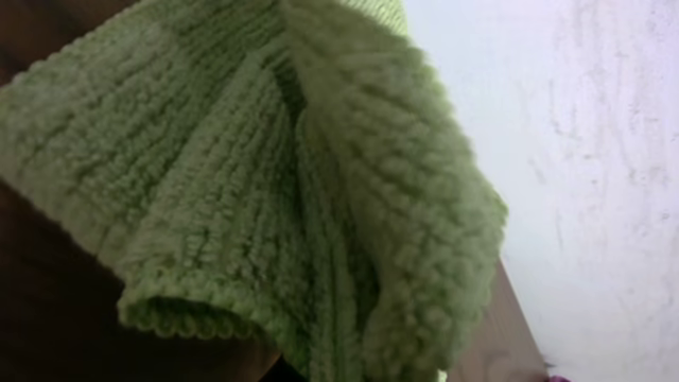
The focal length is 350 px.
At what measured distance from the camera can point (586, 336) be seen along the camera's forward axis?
485 mm

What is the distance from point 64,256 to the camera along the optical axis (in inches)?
3.17

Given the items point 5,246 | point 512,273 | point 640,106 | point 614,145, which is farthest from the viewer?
point 512,273

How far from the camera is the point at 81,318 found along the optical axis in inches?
3.27

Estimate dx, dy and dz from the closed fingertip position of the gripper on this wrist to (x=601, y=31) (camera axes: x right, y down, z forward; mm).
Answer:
(148, -125, 98)

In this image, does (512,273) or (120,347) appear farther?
(512,273)

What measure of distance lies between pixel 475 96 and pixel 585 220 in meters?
0.165

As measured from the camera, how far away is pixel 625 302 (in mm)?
385

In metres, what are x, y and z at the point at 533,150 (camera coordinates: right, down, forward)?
(0.151, -0.033, 0.271)

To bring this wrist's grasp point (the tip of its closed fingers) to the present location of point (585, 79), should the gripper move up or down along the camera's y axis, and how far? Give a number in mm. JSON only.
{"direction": "up", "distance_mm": 105}

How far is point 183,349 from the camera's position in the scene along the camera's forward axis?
102 millimetres

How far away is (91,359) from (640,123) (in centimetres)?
30.6

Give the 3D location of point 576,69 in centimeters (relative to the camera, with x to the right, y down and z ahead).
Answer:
(14.7, -7.6, 21.3)

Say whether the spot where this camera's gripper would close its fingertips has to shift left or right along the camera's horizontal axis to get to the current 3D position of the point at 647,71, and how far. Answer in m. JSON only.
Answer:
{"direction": "right", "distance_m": 0.180}

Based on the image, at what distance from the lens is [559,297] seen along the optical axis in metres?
0.425

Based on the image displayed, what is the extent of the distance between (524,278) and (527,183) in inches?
6.88

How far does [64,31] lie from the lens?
0.269 feet

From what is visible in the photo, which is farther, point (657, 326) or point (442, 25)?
point (657, 326)

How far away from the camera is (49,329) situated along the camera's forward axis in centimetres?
7.8

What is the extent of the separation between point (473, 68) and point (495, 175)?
108 millimetres

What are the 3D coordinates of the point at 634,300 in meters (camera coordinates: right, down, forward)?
(0.322, 0.120, 0.375)

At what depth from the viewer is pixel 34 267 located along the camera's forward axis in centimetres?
7.6

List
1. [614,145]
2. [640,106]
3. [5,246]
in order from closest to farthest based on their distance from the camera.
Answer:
[5,246], [640,106], [614,145]

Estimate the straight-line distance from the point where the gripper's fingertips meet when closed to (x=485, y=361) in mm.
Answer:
308

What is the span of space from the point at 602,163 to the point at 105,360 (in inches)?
12.44

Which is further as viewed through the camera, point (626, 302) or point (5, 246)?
point (626, 302)

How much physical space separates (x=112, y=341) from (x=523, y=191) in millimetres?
315
